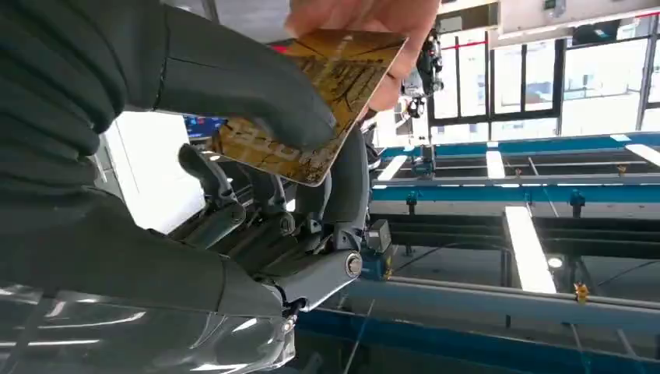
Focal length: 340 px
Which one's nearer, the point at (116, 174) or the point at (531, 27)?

The point at (531, 27).

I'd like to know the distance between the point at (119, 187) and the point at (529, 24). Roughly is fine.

379 centimeters.

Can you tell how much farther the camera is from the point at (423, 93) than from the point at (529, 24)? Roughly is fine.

188 centimeters.

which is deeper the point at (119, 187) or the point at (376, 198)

The point at (376, 198).

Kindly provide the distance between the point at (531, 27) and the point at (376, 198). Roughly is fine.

293 centimeters.

